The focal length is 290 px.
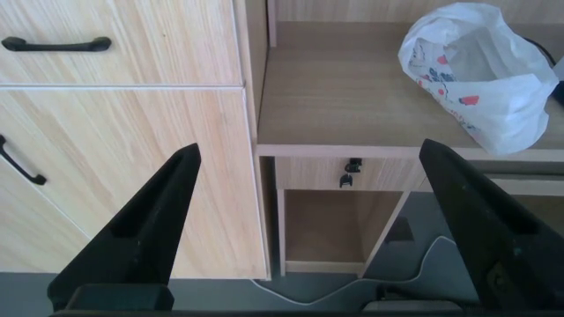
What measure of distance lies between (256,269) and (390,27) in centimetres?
79.7

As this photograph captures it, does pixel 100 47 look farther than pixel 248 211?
No

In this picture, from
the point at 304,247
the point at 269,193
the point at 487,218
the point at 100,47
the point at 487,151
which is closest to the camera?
the point at 487,218

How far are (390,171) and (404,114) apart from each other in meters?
0.109

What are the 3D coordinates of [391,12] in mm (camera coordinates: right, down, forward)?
(291, -407, 755)

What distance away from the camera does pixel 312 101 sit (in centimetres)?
56.5

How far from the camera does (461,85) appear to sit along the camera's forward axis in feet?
1.501

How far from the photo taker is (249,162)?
526 millimetres

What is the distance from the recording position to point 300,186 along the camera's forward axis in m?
0.595

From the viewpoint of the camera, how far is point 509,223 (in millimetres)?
84

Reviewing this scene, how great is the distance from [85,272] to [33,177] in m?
0.647

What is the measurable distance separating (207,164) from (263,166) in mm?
104

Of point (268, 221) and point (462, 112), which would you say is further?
point (268, 221)

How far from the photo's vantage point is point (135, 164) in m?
0.535

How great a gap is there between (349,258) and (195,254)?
0.502m

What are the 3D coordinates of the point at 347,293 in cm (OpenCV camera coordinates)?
(23.4, 45.0, 102.4)

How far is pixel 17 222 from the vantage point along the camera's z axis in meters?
0.733

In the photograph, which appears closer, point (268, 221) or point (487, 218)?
point (487, 218)

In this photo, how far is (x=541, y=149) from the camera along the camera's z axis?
0.485 metres

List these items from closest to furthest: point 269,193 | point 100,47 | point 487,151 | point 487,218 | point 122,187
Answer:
point 487,218, point 100,47, point 487,151, point 122,187, point 269,193

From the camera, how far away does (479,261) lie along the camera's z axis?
88mm

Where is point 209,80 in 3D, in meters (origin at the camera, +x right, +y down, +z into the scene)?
(-0.100, -0.120, 0.399)

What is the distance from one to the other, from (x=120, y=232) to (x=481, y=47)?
0.768 metres
